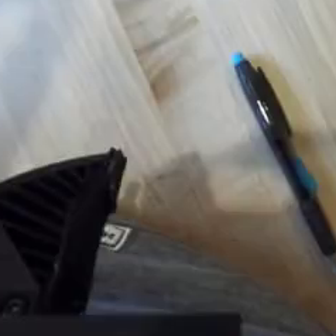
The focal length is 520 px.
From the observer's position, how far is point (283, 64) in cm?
31.1

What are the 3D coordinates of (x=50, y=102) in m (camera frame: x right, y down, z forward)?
(-0.075, -0.043, 0.345)

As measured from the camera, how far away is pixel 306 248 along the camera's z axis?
12.24 inches

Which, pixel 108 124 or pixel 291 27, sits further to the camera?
pixel 108 124

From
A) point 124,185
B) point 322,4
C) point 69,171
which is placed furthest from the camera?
point 124,185

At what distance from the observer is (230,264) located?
0.319 metres

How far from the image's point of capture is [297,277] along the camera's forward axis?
12.31 inches

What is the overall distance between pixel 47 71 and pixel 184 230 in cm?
13.6

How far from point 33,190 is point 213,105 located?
0.586ft

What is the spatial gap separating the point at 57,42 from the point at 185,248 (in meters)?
0.157

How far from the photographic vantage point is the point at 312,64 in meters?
0.307

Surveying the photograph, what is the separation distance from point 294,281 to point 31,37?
22.9 cm

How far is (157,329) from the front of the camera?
104 millimetres

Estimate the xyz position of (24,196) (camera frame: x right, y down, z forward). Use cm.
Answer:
(-4.1, 0.8, 15.9)

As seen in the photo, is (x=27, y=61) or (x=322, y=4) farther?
(x=27, y=61)

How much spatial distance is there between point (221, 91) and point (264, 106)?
1.20 inches

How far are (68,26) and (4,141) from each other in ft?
0.283

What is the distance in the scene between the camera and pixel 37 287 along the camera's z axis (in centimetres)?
12.3

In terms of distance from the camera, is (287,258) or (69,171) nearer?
(69,171)

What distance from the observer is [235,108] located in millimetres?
318

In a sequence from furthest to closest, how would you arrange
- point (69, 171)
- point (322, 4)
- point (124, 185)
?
point (124, 185)
point (322, 4)
point (69, 171)

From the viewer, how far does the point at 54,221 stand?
15.1 cm

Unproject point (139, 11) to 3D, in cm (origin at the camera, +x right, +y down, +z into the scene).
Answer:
(-1.8, -10.0, 33.0)
